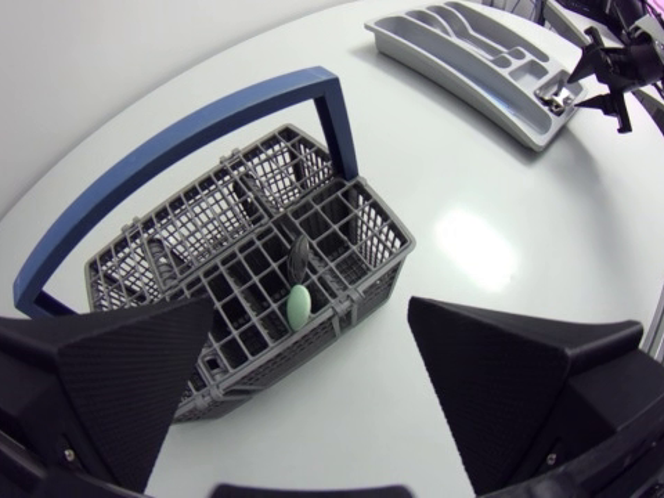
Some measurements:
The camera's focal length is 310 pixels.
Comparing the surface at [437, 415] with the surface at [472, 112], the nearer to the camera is the surface at [437, 415].
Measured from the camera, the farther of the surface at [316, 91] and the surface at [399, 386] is the surface at [399, 386].
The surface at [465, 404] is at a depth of 74 millimetres.
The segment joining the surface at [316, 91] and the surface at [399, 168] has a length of 247 millimetres.
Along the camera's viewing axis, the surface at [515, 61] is 396 millimetres out.
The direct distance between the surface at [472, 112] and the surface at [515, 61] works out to 154 millimetres.
